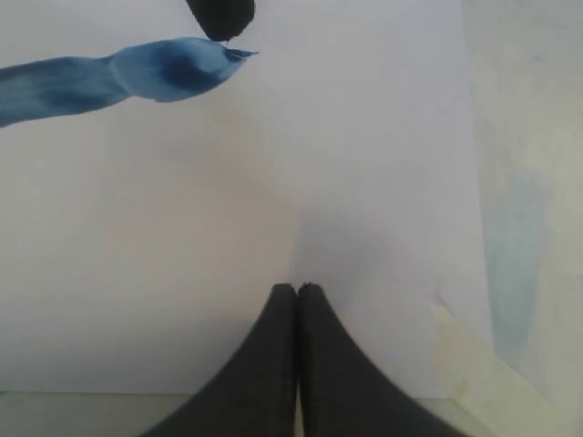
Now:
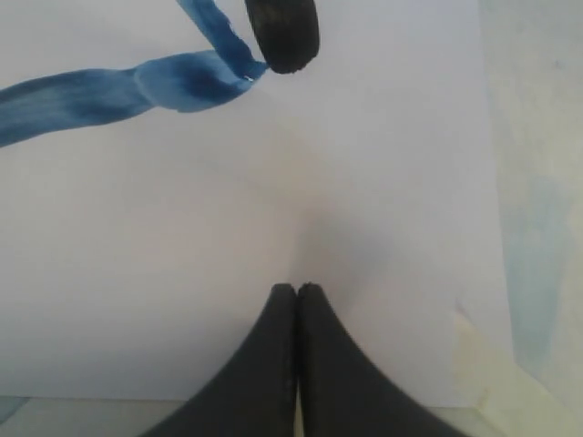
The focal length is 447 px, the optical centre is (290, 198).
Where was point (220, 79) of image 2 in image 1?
[200, 67]
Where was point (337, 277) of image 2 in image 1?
[318, 269]
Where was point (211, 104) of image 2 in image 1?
[191, 93]
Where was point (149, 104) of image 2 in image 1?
[126, 93]
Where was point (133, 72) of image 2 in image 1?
[109, 60]
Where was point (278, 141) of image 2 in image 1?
[259, 132]
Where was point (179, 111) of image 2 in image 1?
[157, 101]
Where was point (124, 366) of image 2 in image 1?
[100, 360]
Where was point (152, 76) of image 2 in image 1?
[129, 65]
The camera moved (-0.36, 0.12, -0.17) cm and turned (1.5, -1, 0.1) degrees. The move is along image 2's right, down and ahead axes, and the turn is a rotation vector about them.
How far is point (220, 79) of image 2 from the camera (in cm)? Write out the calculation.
Same point in image 1: (200, 67)
Lens distortion: small
Corrected for the turn = (200, 67) rotated by (-1.5, 1, -0.1) degrees = (208, 80)
Disparity in x = 208 - 220 = -12 px
Pixels from centre = 208 - 290 = -82 px
Depth = (focal length * move right - pixels from centre * move ahead) / disparity = (447 * (-0.36) - (-82) * (-0.17)) / (-12) = (-160.92 - 13.94) / (-12) = -174.86 / (-12) = 14.6 cm
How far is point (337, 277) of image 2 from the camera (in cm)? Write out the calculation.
Same point in image 1: (318, 269)
Lens distortion: small
Corrected for the turn = (318, 269) rotated by (-1.5, 1, -0.1) degrees = (326, 281)
Disparity in x = 326 - 337 = -11 px
Pixels from centre = 326 - 290 = 36 px
Depth = (focal length * move right - pixels from centre * move ahead) / disparity = (447 * (-0.36) - 36 * (-0.17)) / (-11) = (-160.92 - (-6.12)) / (-11) = -154.8 / (-11) = 14.1 cm
